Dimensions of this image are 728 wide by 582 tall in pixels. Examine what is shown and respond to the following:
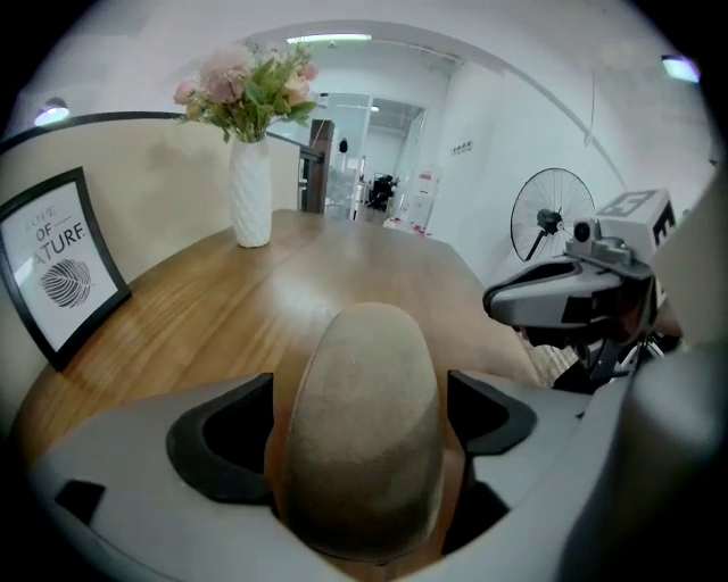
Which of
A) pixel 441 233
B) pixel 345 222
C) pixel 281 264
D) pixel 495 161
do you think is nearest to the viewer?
pixel 281 264

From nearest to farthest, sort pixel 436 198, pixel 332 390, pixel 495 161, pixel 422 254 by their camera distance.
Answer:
pixel 332 390 < pixel 422 254 < pixel 495 161 < pixel 436 198

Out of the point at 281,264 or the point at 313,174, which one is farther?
the point at 313,174

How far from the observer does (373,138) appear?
10.280ft

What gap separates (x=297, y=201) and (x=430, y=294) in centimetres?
77.3

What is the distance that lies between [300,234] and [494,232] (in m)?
1.117

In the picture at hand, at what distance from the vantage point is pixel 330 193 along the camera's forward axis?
288.6 cm

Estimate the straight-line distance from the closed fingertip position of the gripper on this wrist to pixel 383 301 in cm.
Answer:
11.5

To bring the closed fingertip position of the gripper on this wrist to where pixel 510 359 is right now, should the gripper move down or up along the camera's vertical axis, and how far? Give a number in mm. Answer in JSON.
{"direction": "down", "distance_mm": 32}

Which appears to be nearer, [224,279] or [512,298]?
[512,298]

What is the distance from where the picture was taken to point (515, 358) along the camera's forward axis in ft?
0.544

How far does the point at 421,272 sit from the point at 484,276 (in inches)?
35.61

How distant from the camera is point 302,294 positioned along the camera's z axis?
0.201m

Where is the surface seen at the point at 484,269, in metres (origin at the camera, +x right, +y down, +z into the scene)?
(0.756, -0.129, 0.961)

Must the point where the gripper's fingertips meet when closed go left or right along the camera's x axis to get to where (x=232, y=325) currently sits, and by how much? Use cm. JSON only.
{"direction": "left", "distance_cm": 13.8}

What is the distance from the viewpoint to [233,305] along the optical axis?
16.3cm

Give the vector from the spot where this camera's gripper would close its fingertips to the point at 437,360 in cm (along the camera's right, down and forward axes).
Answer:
(6.3, 1.6, 4.4)

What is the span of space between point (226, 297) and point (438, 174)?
2.494m

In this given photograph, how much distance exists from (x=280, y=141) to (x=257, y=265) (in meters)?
0.572

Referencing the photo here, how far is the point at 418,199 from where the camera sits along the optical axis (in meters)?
2.079

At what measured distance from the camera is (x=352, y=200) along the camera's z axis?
9.744ft

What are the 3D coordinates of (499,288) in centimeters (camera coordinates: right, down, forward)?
(10.2, -0.2, 11.1)

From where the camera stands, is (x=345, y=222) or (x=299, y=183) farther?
(x=299, y=183)

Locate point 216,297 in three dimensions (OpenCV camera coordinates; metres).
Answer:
(-0.176, 0.008, 0.166)

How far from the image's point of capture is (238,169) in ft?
0.629

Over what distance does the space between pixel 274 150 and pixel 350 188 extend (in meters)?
2.752

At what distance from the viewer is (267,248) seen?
28.6 cm
